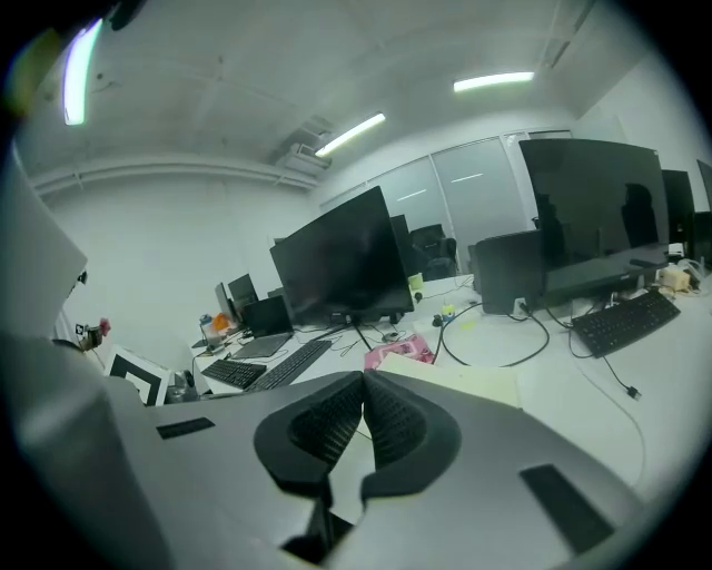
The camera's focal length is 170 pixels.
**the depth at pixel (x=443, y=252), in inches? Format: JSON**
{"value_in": 57.1}

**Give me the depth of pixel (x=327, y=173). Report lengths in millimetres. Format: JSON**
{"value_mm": 3339}

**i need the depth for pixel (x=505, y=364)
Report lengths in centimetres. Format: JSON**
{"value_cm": 28.6}

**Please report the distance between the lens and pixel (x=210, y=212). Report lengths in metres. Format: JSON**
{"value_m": 1.988}

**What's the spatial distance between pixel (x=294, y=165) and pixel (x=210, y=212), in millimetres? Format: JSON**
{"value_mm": 1817}

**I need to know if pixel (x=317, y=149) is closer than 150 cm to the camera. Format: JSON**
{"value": false}

